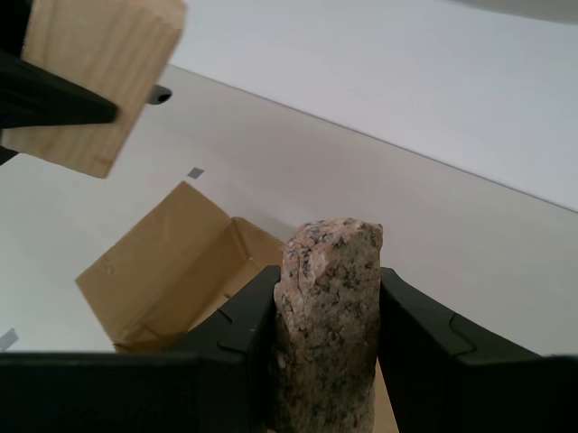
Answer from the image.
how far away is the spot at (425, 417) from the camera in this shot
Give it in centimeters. ~7 cm
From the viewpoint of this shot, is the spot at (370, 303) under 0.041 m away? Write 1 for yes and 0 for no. 0
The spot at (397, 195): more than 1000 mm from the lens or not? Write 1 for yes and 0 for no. 0
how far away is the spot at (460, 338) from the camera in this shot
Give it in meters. ~0.06 m
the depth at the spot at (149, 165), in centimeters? ~69 cm
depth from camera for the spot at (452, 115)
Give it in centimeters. ~52 cm
